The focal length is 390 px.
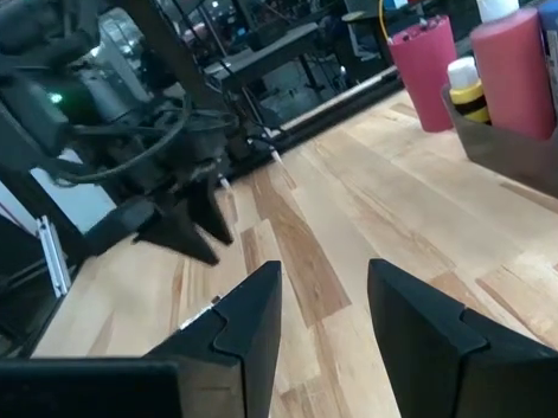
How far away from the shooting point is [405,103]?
66.1 cm

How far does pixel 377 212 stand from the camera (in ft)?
1.382

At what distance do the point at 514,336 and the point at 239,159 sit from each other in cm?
71.7

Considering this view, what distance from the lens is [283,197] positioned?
0.577 m

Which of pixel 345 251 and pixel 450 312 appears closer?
pixel 450 312

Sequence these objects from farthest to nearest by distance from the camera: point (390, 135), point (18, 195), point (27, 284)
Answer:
point (27, 284) > point (18, 195) > point (390, 135)

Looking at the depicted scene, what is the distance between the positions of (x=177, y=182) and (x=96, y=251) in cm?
8.9

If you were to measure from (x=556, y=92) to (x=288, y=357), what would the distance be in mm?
292

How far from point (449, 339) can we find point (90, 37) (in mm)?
356

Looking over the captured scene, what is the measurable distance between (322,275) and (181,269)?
0.776ft

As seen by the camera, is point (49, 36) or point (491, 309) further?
point (49, 36)

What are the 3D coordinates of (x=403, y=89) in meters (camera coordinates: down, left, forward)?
(-0.232, -0.242, 0.734)

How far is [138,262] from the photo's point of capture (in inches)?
24.84

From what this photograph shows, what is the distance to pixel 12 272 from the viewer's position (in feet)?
2.710

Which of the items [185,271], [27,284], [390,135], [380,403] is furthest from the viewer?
[27,284]

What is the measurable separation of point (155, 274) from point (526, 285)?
0.461 m

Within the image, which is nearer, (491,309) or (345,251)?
(491,309)

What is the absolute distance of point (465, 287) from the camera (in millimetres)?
283

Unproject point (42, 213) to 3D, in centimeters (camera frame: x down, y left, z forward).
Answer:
(0.9, 43.5, 72.2)

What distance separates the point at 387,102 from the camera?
27.95 inches

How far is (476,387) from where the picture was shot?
5.3 cm

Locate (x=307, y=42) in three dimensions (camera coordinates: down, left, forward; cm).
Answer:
(-52.5, -9.1, 120.1)

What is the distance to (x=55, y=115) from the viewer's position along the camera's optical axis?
27.3 cm
